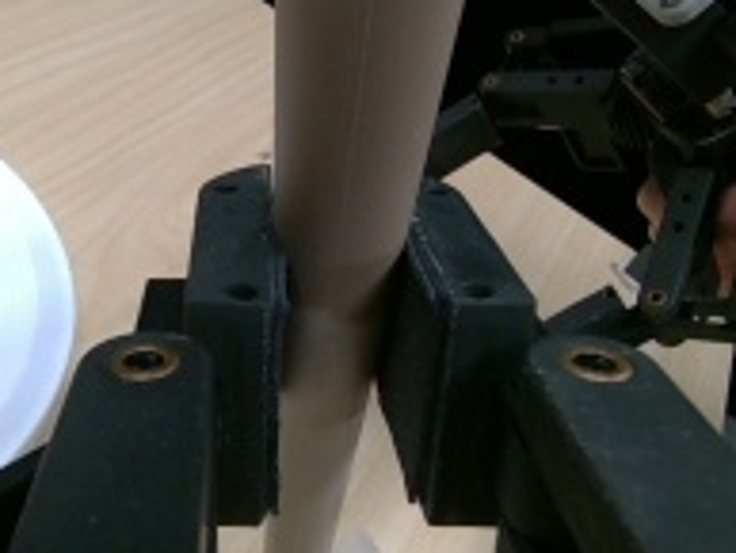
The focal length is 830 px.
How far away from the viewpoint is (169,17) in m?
0.470

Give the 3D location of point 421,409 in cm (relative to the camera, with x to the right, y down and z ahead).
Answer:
(0.5, 1.4, 8.9)

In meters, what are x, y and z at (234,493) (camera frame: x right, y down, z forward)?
(-0.014, 0.023, 0.087)

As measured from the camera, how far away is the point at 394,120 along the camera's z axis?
79mm

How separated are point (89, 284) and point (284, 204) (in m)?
0.241

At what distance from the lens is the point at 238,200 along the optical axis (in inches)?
4.11

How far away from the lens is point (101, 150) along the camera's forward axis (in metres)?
0.364

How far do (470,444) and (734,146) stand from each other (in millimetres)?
196

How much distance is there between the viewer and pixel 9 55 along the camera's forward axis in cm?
38.1

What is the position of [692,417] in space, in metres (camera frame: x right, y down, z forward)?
(0.026, 0.012, 0.073)

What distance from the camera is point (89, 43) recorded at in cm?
41.5

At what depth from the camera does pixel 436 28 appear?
73 millimetres

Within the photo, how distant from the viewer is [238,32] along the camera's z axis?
49.2 centimetres

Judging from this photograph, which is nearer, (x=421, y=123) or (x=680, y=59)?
(x=421, y=123)

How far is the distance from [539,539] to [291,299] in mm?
37

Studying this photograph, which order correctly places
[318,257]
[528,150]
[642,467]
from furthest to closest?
[528,150]
[318,257]
[642,467]

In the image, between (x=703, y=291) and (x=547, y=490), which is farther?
(x=703, y=291)

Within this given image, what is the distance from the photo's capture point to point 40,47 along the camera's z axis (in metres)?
0.394

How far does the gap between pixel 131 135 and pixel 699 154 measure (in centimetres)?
24.6

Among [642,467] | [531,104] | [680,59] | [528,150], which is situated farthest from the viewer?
[528,150]

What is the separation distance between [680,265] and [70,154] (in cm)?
24.9

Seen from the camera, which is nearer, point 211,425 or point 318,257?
point 211,425

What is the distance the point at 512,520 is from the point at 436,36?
0.047m
